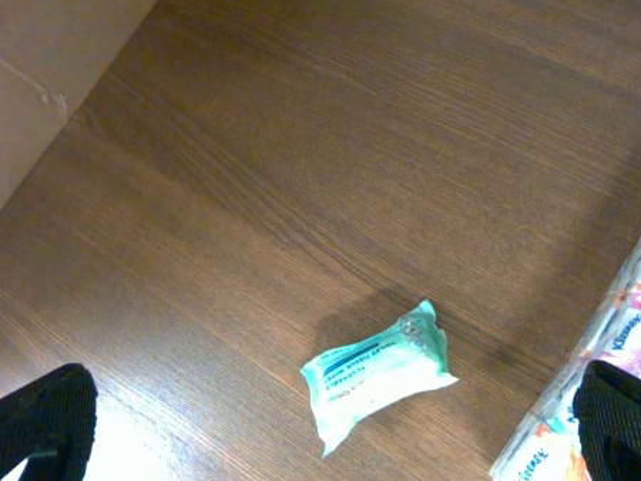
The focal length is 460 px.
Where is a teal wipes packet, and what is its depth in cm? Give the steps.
Position in the image: (363, 374)
Edges: (312, 410), (446, 342)
Size in pixels = sqrt((446 - 312)**2 + (410 - 342)**2) = 150 px
Actual size ~ 11.4 cm
Distance from the camera = focal length * actual size / size in pixels = 460 * 11.4 / 150 = 35.0 cm
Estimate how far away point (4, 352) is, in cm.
45.1
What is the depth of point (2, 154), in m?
0.477
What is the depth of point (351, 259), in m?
0.413
